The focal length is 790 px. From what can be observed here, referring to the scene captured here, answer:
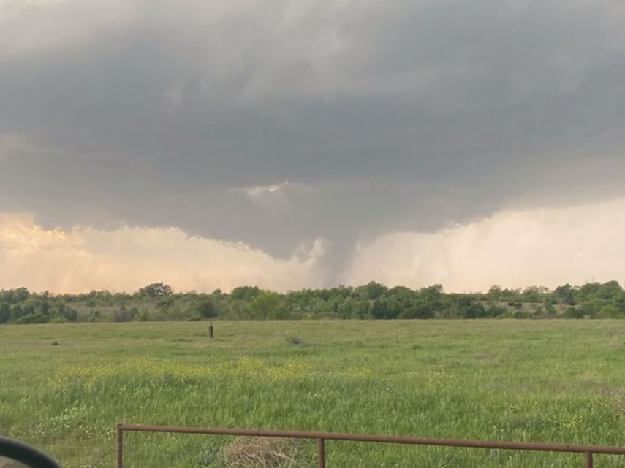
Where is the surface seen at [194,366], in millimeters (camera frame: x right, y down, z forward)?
(-3825, 4297, 25598)

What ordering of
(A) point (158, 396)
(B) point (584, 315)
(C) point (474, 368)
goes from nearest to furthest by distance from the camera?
(A) point (158, 396) → (C) point (474, 368) → (B) point (584, 315)

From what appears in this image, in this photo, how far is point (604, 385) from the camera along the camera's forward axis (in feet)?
67.1

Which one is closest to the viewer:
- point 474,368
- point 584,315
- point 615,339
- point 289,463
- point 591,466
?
point 591,466

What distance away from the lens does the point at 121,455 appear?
741 cm

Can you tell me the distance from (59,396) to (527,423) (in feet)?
34.6

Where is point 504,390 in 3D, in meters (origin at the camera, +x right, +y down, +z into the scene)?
(4.59, 3.75, 18.91)

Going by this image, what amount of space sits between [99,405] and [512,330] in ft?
109

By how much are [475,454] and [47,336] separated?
38999 mm

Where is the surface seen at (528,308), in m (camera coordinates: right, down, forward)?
(20.61, 7.10, 75.43)

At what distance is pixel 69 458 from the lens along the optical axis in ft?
38.2

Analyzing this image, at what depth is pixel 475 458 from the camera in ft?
36.2

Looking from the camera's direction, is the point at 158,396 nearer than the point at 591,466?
No

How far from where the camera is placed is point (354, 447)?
465 inches

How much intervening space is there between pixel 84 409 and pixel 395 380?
8.28 m

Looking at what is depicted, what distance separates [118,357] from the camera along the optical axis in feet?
103

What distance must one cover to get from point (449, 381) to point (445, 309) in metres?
54.6

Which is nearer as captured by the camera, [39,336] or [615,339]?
[615,339]

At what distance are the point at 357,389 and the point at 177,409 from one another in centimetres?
443

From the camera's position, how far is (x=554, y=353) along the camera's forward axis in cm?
3078

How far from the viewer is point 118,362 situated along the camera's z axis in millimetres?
27346

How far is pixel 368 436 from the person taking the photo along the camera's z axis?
591 cm

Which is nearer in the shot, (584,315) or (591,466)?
(591,466)
